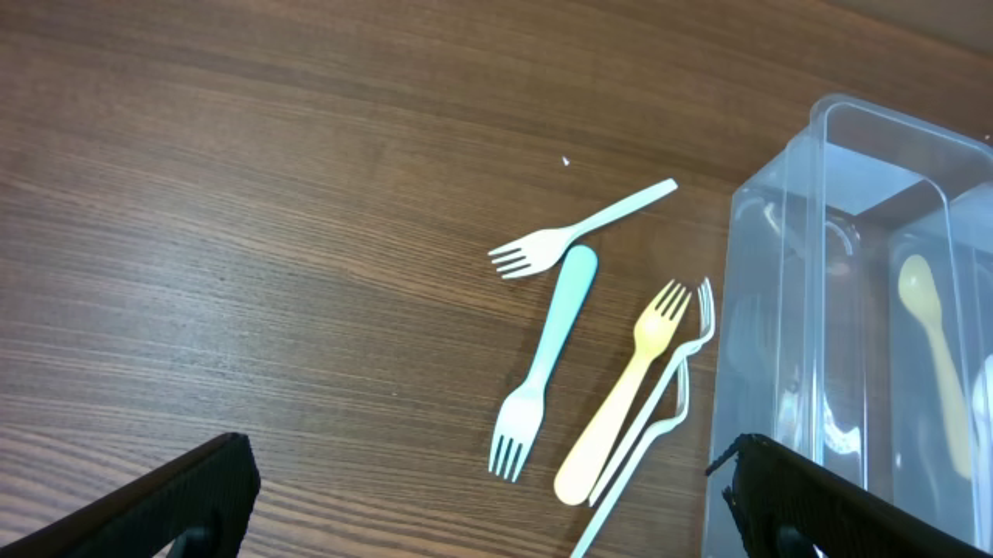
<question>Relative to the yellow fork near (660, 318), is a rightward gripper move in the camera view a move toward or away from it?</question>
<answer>toward</answer>
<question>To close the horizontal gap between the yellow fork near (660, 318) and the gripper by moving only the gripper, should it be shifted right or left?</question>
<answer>right</answer>
